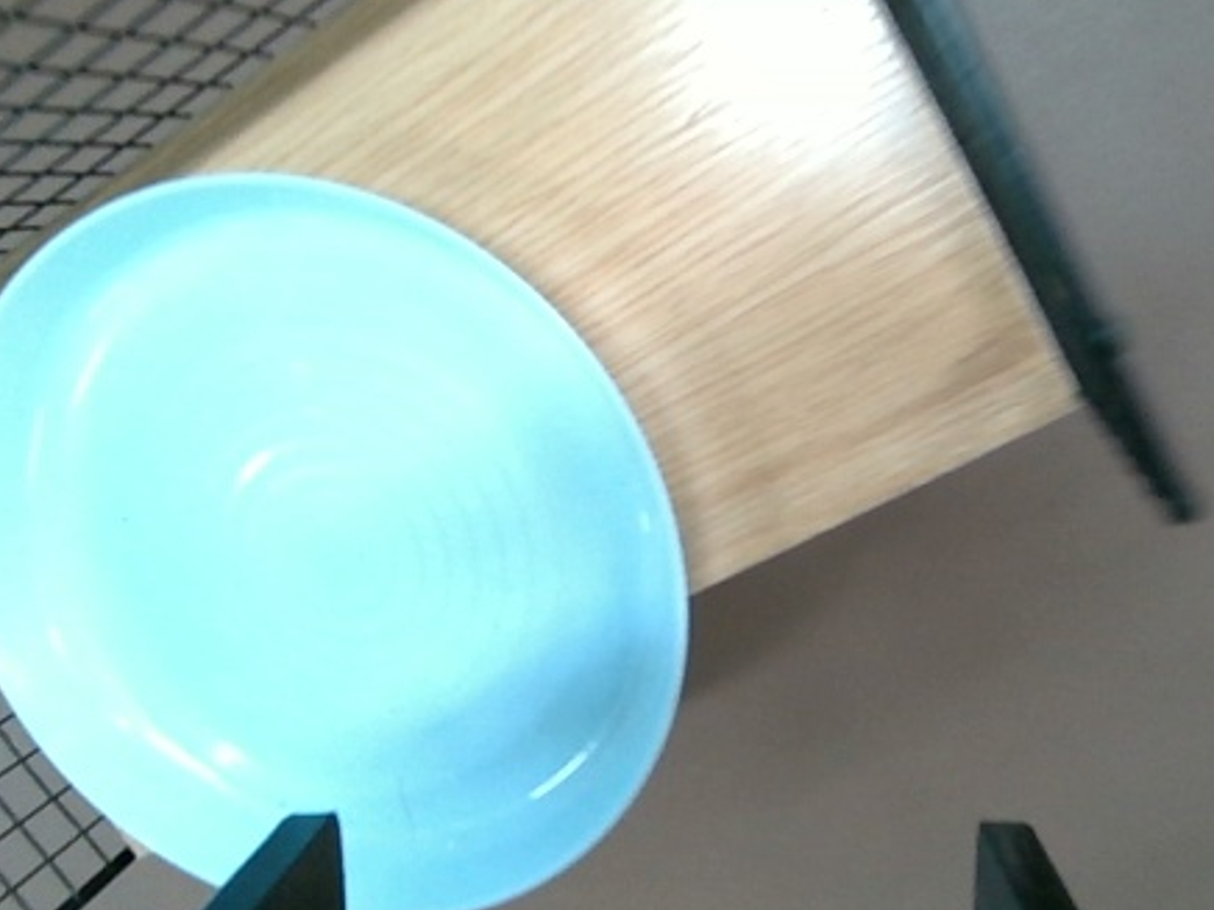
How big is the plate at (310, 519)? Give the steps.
Actual span ≈ 18.3 cm
Opposite edges: (29, 262), (604, 837)
Apparent span = √((604 − 29)² + (837 − 262)²) = 813 px
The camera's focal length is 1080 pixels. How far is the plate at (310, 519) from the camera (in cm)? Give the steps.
Depth = focal length × actual span ÷ apparent span = 1080 × 18.3 ÷ 813 = 24.3 cm
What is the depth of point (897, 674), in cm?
42.5
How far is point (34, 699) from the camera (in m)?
0.275
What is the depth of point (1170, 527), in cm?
39.3
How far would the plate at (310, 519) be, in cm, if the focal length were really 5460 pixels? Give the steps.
Depth = focal length × actual span ÷ apparent span = 5460 × 18.3 ÷ 813 = 122.9 cm
